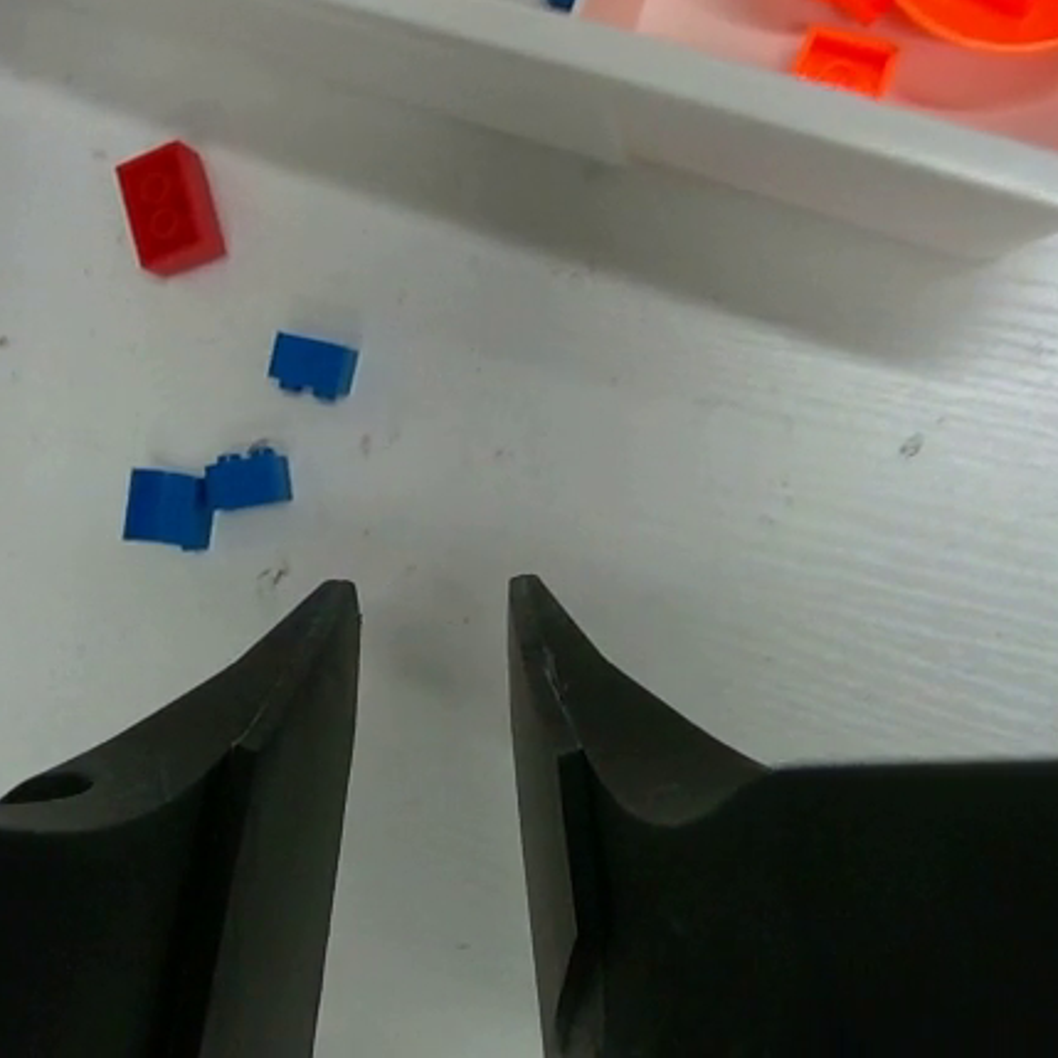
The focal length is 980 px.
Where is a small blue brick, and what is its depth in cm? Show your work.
Position in the image: (245, 479)
Endpoints: (206, 485), (286, 472)
Size in pixels = √((286 - 206)² + (485 - 472)²) = 81 px
Actual size ≈ 1.8 cm
Depth = focal length × actual size / size in pixels = 980 × 1.8 / 81 = 21.8 cm
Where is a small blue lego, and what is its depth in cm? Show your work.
Position in the image: (304, 366)
Endpoints: (273, 358), (352, 377)
Size in pixels = √((352 - 273)² + (377 - 358)²) = 81 px
Actual size ≈ 1.7 cm
Depth = focal length × actual size / size in pixels = 980 × 1.7 / 81 = 20.6 cm
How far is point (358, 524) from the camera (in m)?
0.203
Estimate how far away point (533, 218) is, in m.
0.195
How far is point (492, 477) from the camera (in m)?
0.196
